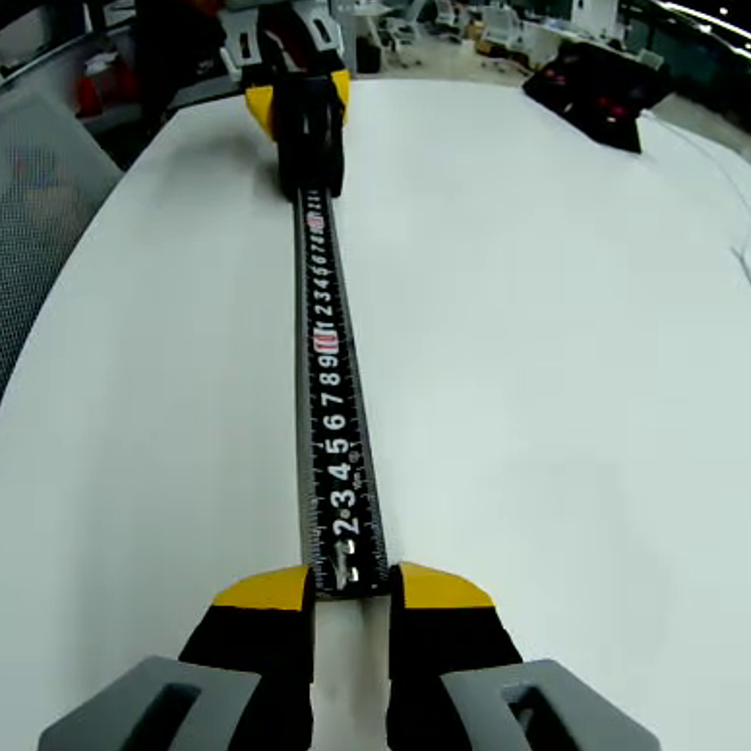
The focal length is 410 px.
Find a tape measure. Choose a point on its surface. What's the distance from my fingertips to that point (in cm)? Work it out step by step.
Where the fingertips would meet: at (367, 549), depth ≈ 12.5 cm
Tape measure: at (345, 552), depth ≈ 11.8 cm
Ahead = object depth - fingertip depth = 11.8 - 12.5 = -0.7 cm
Right of the fingertips ≈ -0.7 cm
Down from the fingertips ≈ -0.3 cm
Straight-line distance = √(ahead² + right² + down²) = √((-0.7)² + (-0.7)² + (-0.3)²) = 1.0 cm
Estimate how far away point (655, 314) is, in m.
0.200
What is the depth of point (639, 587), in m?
0.116
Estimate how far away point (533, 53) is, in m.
2.884
